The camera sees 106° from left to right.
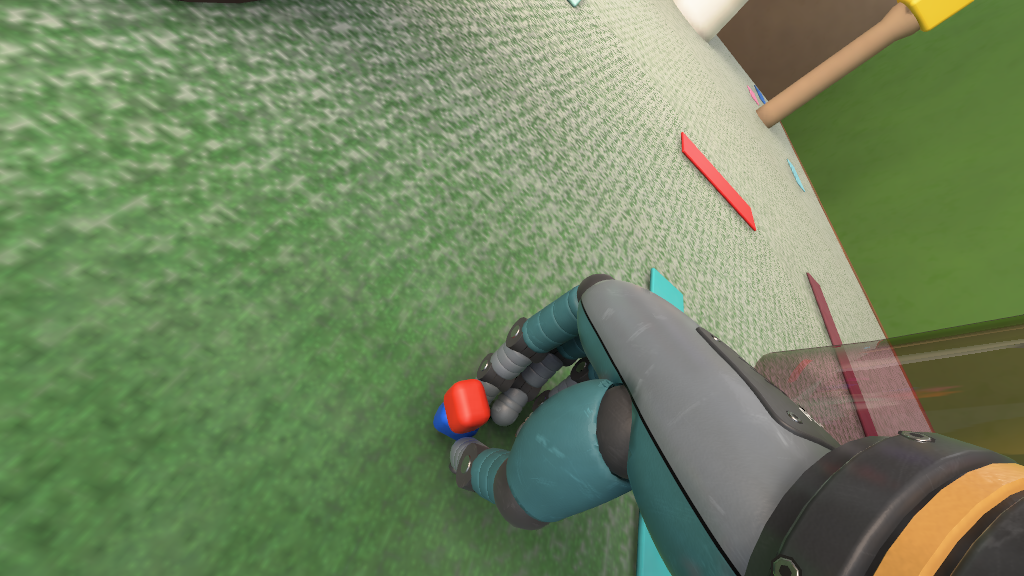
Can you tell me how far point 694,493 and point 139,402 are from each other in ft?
0.559

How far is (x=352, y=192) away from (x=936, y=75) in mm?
3171

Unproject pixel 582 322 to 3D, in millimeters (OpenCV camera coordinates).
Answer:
(23, 11, 125)

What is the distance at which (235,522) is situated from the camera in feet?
0.436

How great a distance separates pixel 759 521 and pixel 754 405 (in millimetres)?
24

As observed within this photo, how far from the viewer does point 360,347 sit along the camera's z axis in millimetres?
186

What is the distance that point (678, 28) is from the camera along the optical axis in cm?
136.3

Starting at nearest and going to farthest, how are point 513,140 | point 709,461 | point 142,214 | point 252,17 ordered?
point 709,461 → point 142,214 → point 252,17 → point 513,140

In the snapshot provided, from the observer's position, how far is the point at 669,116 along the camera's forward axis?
0.740 m

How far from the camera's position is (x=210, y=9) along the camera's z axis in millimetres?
218

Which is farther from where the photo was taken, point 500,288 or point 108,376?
point 500,288

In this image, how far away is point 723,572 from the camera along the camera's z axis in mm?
62

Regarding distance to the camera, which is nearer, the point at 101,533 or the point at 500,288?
the point at 101,533

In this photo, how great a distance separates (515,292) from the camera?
0.268 metres

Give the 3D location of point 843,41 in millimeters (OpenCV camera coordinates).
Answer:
(2320, -1725, 2724)

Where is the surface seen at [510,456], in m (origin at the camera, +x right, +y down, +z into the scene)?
(0.000, 0.050, 0.116)

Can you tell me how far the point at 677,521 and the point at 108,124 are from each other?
0.245 meters

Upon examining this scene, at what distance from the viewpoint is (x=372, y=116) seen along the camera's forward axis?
259mm

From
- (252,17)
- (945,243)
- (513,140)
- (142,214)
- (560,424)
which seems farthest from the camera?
(945,243)

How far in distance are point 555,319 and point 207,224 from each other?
15.5 centimetres

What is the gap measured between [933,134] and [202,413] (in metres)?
2.859

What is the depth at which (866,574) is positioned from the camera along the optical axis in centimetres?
4.8

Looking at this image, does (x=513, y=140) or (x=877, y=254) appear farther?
(x=877, y=254)
